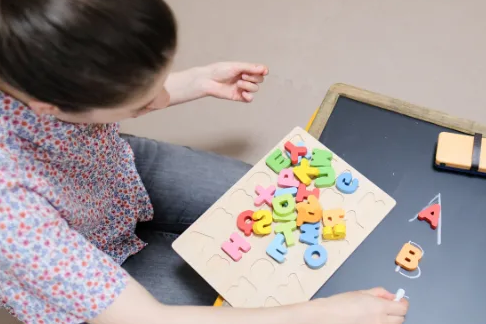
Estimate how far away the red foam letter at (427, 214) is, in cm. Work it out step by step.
Endpoints: (433, 203), (432, 228)
Real span ~ 4.2 cm
Apparent span = sqrt((433 - 432)**2 + (228 - 203)**2) = 25 px
Focal length ~ 560 px
Depth = focal length * real span / apparent span = 560 * 4.2 / 25 = 94.1 cm
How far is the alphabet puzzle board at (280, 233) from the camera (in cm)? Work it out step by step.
Endpoints: (349, 164), (219, 295)
Real span ~ 30.5 cm
Apparent span = sqrt((349 - 219)**2 + (295 - 164)**2) = 185 px
Depth = focal length * real span / apparent span = 560 * 30.5 / 185 = 92.3 cm
